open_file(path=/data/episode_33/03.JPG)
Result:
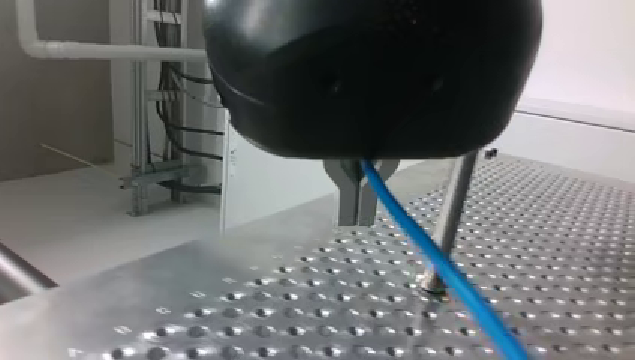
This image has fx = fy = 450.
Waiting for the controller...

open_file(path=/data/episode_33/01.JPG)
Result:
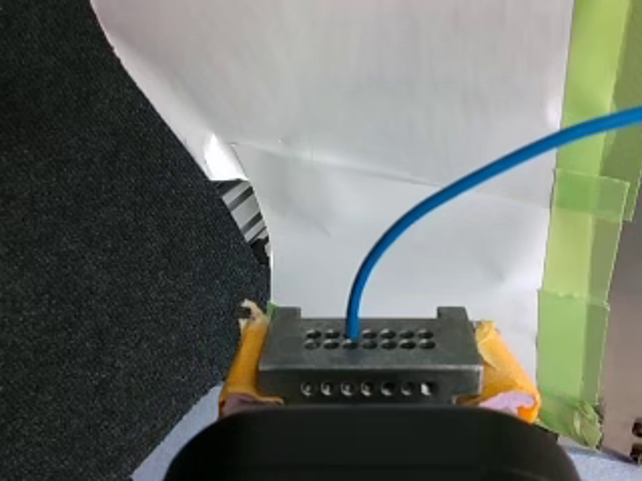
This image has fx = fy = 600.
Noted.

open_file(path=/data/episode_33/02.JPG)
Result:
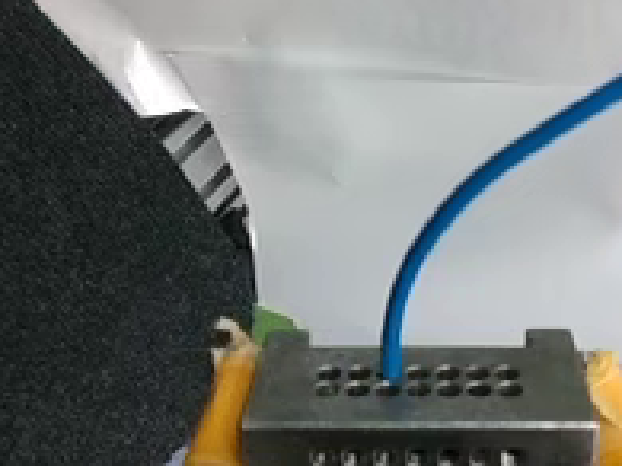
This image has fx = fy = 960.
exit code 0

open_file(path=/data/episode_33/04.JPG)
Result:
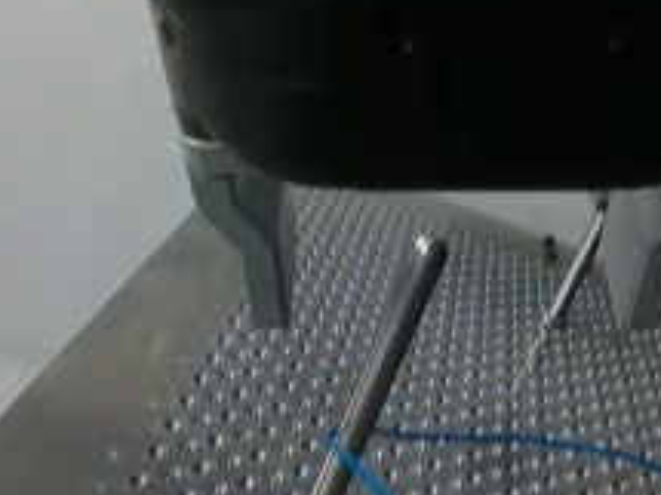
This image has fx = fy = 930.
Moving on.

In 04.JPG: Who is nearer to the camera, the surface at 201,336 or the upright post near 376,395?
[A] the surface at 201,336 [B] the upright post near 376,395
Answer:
[B] the upright post near 376,395
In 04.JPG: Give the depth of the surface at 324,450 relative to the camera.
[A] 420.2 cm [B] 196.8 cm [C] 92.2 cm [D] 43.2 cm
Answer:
[D] 43.2 cm
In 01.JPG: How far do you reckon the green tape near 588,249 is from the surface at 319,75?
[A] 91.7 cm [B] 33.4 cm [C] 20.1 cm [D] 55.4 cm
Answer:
[C] 20.1 cm
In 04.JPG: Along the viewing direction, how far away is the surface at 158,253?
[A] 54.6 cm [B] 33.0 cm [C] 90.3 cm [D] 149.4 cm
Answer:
[A] 54.6 cm
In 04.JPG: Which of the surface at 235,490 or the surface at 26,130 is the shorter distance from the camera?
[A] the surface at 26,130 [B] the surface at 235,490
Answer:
[B] the surface at 235,490
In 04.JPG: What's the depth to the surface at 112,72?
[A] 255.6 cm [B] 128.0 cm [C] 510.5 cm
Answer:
[B] 128.0 cm
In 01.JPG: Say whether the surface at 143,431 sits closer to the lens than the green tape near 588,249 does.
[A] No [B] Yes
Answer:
[A] No
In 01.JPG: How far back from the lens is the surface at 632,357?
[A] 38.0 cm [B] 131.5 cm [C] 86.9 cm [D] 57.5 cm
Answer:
[A] 38.0 cm
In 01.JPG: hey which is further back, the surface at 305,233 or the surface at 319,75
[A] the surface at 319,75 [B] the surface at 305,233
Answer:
[B] the surface at 305,233
